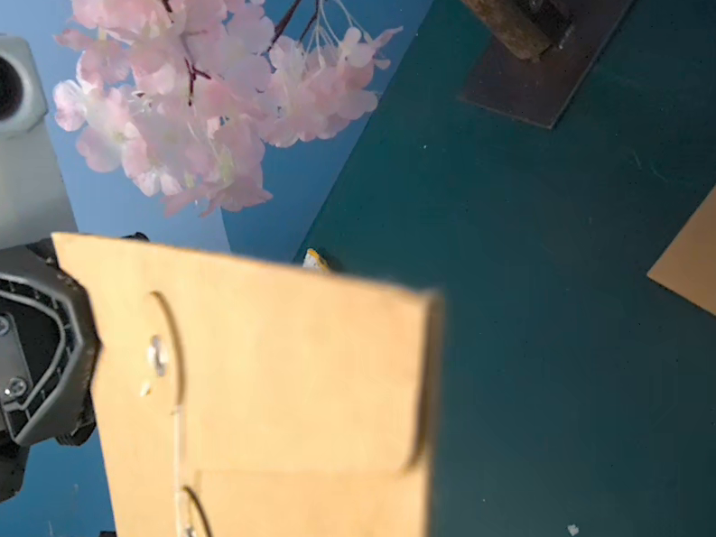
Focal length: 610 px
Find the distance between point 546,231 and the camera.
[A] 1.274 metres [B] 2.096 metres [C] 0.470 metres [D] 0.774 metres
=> [C] 0.470 metres
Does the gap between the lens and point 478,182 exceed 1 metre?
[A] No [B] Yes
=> [A] No
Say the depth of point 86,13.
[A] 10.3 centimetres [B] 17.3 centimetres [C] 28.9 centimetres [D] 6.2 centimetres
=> [C] 28.9 centimetres
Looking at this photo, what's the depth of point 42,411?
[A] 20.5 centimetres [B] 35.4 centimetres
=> [A] 20.5 centimetres
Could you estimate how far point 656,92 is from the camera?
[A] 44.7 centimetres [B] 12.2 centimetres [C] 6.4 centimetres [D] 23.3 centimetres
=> [A] 44.7 centimetres
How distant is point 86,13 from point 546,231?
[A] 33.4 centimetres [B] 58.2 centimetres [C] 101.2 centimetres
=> [A] 33.4 centimetres
